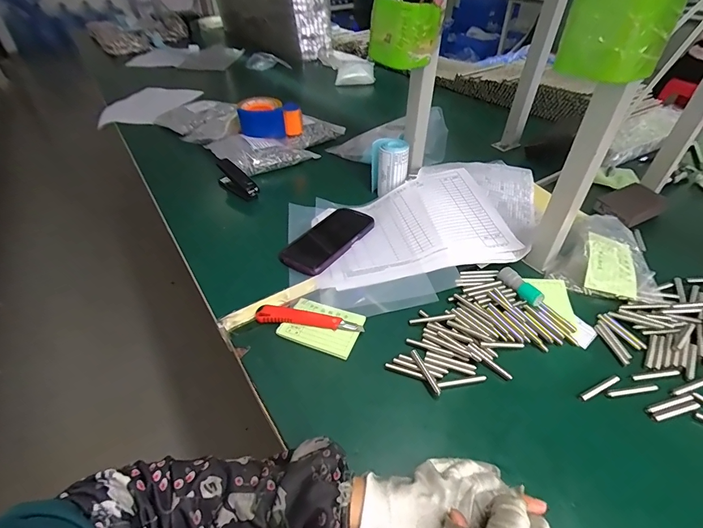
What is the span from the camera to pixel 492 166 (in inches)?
29.63

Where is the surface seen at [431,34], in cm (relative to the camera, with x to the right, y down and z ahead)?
(11.6, -33.3, 53.8)

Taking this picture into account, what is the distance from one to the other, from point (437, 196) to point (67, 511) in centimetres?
59.2

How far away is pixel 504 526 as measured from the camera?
24.2 cm

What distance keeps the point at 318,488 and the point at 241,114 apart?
78.5 centimetres

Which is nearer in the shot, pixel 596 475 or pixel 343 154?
pixel 596 475

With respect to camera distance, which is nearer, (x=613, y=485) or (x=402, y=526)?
(x=402, y=526)

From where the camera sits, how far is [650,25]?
0.304 metres

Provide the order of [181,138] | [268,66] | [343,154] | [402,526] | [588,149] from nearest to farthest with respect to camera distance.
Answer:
1. [402,526]
2. [588,149]
3. [343,154]
4. [181,138]
5. [268,66]

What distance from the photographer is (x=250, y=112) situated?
32.77 inches

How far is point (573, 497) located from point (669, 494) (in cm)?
8.7

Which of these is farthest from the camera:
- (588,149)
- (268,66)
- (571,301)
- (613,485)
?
(268,66)

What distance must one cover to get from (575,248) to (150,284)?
77.63 inches

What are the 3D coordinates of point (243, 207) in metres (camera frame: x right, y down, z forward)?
(-0.220, -0.115, 0.752)

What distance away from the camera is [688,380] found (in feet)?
1.389

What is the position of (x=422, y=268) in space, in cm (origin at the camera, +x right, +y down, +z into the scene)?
(10.5, 0.6, 54.5)

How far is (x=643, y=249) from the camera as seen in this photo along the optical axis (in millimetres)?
598

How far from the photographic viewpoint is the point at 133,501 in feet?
0.904

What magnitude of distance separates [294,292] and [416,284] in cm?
17.4

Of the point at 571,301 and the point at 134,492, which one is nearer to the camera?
the point at 134,492

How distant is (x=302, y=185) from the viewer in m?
0.855

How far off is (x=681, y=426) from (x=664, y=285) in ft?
0.760

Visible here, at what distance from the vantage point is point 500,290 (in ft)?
1.688
